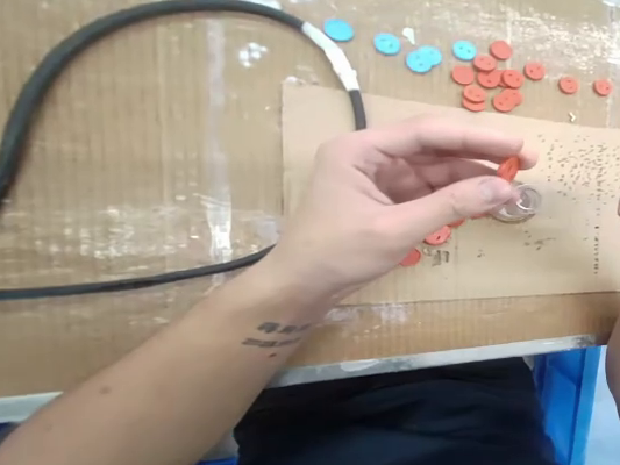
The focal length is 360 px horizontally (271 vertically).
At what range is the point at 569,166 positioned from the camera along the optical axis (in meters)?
0.247

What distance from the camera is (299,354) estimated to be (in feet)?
0.930

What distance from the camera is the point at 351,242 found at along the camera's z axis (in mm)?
149

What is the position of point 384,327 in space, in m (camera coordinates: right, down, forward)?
(0.049, 0.093, 0.273)

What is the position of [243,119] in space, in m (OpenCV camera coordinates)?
(-0.036, -0.094, 0.279)

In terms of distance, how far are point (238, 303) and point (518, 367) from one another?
0.366m

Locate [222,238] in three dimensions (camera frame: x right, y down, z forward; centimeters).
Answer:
(-5.0, 0.5, 28.5)

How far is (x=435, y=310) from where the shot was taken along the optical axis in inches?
10.52

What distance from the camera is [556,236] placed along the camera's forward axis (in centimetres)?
24.8

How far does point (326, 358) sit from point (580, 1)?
0.427 meters

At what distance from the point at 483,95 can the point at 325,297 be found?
22.1 centimetres

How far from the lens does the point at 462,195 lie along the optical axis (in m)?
0.138

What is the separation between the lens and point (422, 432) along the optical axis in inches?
12.06

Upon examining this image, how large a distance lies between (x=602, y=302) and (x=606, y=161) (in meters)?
0.168

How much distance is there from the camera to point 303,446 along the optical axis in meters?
0.329

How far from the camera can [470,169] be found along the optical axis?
17.0 cm
